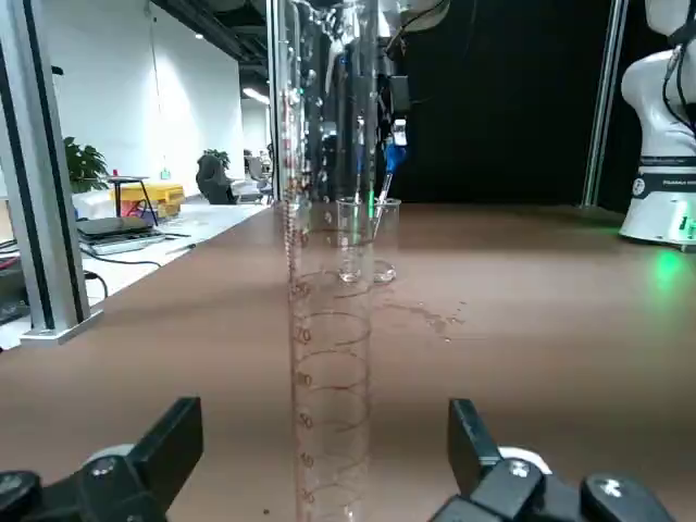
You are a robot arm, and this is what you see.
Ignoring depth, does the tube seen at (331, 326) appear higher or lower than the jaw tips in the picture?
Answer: higher
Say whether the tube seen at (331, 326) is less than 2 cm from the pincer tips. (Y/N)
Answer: N
